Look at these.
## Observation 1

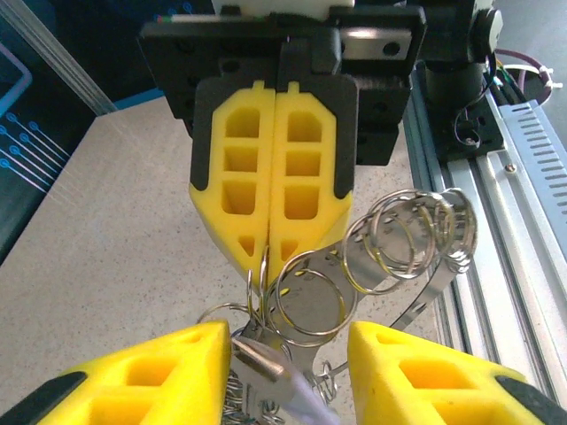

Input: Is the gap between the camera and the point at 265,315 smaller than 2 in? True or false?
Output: False
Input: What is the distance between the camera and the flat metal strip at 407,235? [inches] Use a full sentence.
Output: The scene depth at the flat metal strip at 407,235 is 3.7 in.
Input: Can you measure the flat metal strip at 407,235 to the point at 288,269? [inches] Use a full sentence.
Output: The point at 288,269 lies at a distance from the flat metal strip at 407,235 of about 1.4 in.
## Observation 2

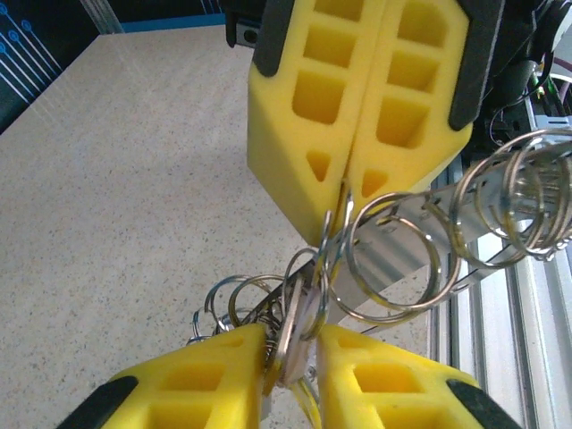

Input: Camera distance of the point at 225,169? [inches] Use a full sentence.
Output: The scene depth at the point at 225,169 is 17.4 in.
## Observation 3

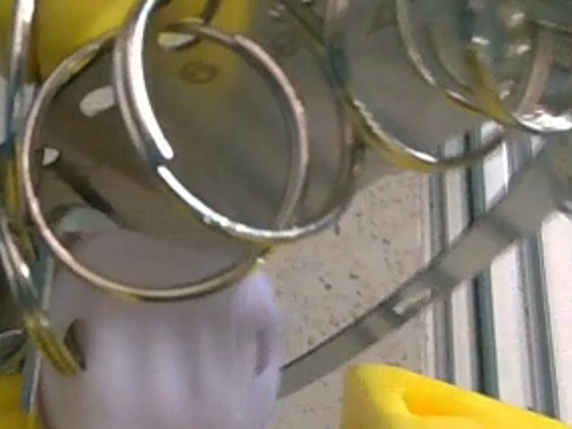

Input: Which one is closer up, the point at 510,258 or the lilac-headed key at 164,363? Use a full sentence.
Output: Measured from the camera, the closer of the point at 510,258 and the lilac-headed key at 164,363 is the lilac-headed key at 164,363.
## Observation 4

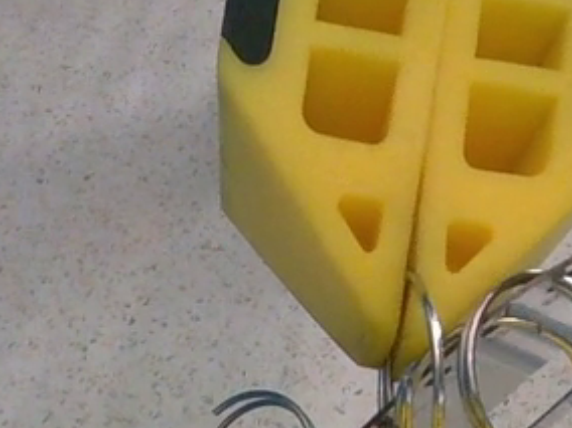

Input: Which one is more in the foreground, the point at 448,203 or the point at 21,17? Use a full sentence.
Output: Between the point at 21,17 and the point at 448,203, the nearer to the camera turns out to be the point at 448,203.
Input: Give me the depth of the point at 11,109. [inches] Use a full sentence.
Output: The distance from the camera to the point at 11,109 comes out to 20.7 in.
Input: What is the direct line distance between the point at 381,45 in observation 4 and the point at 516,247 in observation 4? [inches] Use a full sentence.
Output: A straight line from the point at 381,45 in observation 4 to the point at 516,247 in observation 4 would be 1.1 in long.
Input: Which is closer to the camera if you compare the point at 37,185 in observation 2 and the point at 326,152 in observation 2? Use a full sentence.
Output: In the depth comparison of the point at 37,185 in observation 2 and the point at 326,152 in observation 2, the closer one is the point at 326,152 in observation 2.
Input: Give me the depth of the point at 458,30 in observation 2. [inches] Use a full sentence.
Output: The photo places the point at 458,30 in observation 2 at a depth of 3.0 in.
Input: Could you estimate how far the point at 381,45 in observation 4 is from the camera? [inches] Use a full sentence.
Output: The point at 381,45 in observation 4 is at a depth of 3.6 in.
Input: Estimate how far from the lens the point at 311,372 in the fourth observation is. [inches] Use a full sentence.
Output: The camera sees the point at 311,372 in the fourth observation at a depth of 14.0 in.
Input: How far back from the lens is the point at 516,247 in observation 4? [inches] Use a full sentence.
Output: The camera is separated from the point at 516,247 in observation 4 by 3.5 in.
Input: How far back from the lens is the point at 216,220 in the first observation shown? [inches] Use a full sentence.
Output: The distance from the camera to the point at 216,220 in the first observation shown is 4.0 in.
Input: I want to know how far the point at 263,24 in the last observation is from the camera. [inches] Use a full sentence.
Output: Relative to the camera, the point at 263,24 in the last observation sits at a depth of 3.6 in.
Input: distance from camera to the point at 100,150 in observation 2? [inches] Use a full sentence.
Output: From the lens, the point at 100,150 in observation 2 is about 20.5 in away.
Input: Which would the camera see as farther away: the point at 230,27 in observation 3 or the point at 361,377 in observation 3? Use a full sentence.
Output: From the camera's viewpoint, the farther of the point at 230,27 in observation 3 and the point at 361,377 in observation 3 is the point at 361,377 in observation 3.
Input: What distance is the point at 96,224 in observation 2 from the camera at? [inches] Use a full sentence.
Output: The distance from the camera to the point at 96,224 in observation 2 comes out to 16.9 in.
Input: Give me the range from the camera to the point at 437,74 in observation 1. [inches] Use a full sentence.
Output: The point at 437,74 in observation 1 has a depth from the camera of 15.4 in.
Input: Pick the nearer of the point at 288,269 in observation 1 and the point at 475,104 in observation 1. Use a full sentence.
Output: Comparing the point at 288,269 in observation 1 and the point at 475,104 in observation 1, the smaller distance from the camera belongs to the point at 288,269 in observation 1.
